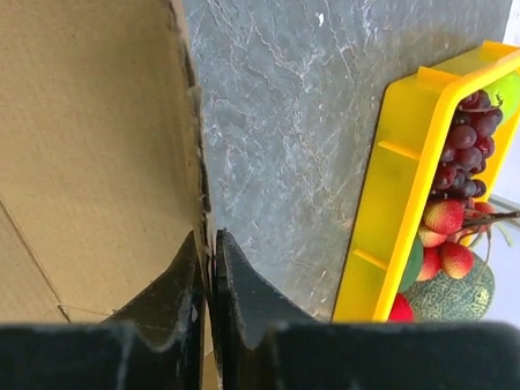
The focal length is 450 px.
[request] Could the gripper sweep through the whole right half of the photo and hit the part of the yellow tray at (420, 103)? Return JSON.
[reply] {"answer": "yes"}
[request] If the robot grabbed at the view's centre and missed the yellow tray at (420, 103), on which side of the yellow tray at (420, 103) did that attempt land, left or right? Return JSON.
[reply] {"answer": "left"}
